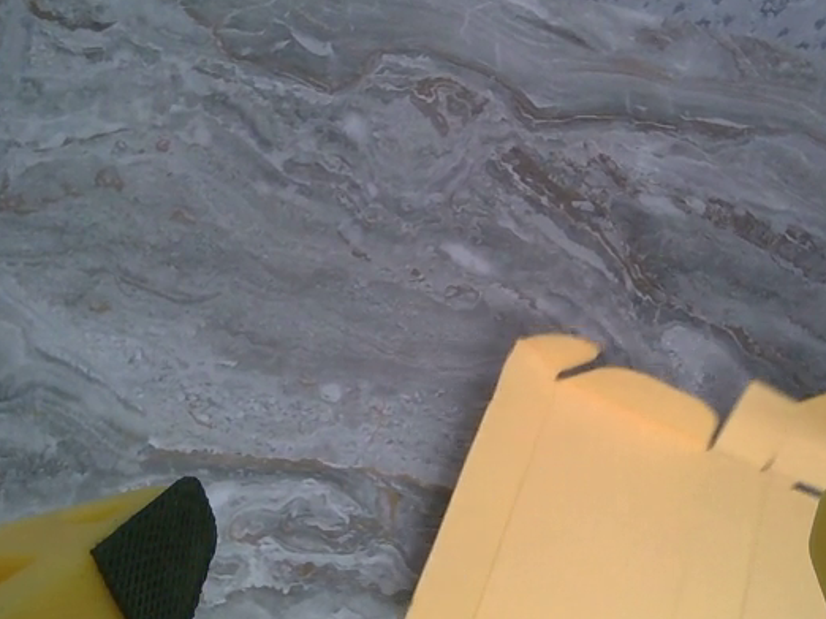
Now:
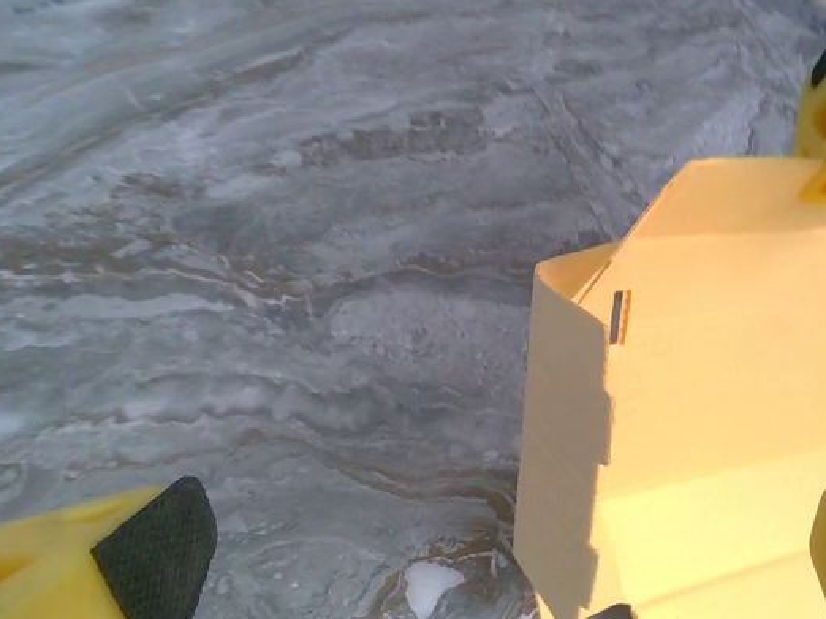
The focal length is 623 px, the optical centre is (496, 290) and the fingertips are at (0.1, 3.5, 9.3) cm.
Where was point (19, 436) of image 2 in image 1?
[485, 277]
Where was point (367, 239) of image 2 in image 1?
[713, 294]
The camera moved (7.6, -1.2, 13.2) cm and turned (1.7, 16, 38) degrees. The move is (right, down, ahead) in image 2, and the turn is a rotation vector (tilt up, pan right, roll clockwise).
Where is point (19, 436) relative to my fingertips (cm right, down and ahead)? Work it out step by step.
In image 1: (485, 277)
Lens distortion: small
Without the rotation = (485, 277) rotated by (-1.7, -16, -38) degrees = (319, 362)
Shift in x = 319 − 19 = 300 px
Pixels from centre = 319 − 496 = -177 px
Depth = (focal length × move right − pixels from centre × move ahead) / shift = (623 × 7.6 − (-177) × 13.2) / 300 = (4734.8 − (-2336.4)) / 300 = 7071.2 / 300 = 23.6 cm
Right of the camera ≈ -18.3 cm
Down from the camera ≈ 5.6 cm
From the fingertips = (right, down, depth) − fingertips = (-18.3, 5.6, 23.6) − (0.1, 3.5, 9.3) = (-18.4, 2.1, 14.3) cm
Between the fingers? no
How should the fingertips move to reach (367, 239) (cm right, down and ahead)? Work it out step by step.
In image 1: (713, 294)
Lens distortion: small
Without the rotation = (713, 294) rotated by (-1.7, -16, -38) degrees = (508, 237)
Shift in x = 508 − 367 = 141 px
Pixels from centre = 508 − 496 = 12 px
Depth = (focal length × move right − pixels from centre × move ahead) / shift = (623 × 7.6 − 12 × 13.2) / 141 = (4734.8 − 158.4) / 141 = 4576.4 / 141 = 32.5 cm
Right of the camera = (x − centre x) × depth / focal length = (367 − 496) × 32.5 / 623 = -6.7 cm
Down from the camera = (y − centre y) × depth / focal length = (239 − 290) × 32.5 / 623 = -2.7 cm
From the fingertips = (right, down, depth) − fingertips = (-6.7, -2.7, 32.5) − (0.1, 3.5, 9.3) = (-6.8, -6.2, 23.2) cm
Between the fingers? no
